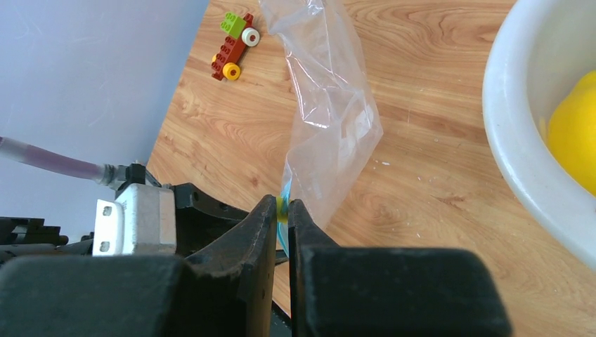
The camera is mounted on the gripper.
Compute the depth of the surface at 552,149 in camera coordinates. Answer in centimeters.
18.6 centimeters.
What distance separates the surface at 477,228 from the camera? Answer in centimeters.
25.4 centimeters.
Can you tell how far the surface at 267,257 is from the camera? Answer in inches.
3.6 inches.
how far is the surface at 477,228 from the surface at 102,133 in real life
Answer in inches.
26.9 inches.
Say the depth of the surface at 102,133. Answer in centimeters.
62.8 centimeters.
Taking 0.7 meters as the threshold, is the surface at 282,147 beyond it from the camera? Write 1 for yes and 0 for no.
0
